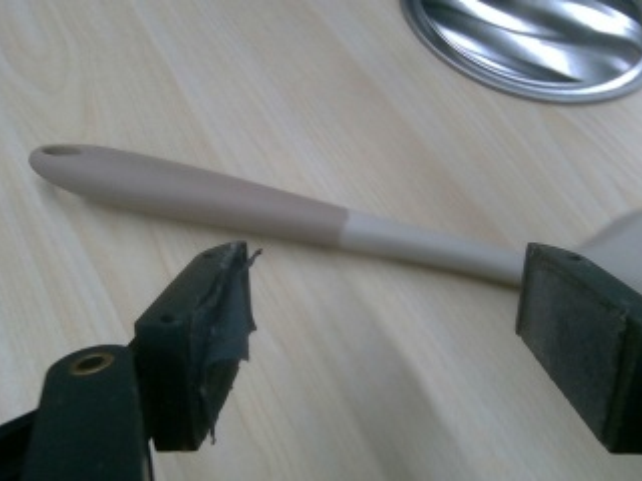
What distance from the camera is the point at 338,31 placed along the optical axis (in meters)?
0.220

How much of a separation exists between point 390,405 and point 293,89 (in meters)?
0.143

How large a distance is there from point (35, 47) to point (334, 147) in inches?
5.79

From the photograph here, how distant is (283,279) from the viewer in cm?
16.3

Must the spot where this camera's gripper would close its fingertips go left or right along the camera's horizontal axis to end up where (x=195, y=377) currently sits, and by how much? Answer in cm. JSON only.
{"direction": "left", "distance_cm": 3.4}

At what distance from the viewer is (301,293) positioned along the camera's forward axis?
16.1cm

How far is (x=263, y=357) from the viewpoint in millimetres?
151

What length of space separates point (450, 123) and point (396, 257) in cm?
7.6

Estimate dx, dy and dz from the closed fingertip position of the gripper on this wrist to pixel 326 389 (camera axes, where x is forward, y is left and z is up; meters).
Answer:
(0.035, 0.013, -0.044)

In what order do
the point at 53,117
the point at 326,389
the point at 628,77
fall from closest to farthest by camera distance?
the point at 326,389
the point at 53,117
the point at 628,77

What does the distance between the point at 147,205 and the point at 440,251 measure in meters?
0.109

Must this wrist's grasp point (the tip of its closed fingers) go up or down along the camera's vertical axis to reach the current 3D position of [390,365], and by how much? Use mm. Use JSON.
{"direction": "down", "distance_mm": 37}

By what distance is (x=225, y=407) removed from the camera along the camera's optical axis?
14.4 centimetres

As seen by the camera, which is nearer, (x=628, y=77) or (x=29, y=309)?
(x=29, y=309)

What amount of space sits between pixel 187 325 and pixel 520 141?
0.180 meters

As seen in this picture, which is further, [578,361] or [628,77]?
[628,77]

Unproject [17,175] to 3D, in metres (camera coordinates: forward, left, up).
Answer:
(0.178, 0.120, 0.026)

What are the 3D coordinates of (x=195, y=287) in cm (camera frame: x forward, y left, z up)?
(7.7, 2.2, -0.8)

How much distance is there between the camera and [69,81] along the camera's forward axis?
0.200m

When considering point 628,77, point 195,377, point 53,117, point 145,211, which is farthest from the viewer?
point 628,77

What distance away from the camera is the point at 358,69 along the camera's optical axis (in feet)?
0.687

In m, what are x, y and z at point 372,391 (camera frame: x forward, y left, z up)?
(0.147, -0.017, -0.051)

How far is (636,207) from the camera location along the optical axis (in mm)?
181

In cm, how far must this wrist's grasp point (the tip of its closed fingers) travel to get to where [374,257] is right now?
5.6

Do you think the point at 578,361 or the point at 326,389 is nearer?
the point at 578,361

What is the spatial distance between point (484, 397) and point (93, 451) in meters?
0.130

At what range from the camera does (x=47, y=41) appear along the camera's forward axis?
0.686ft
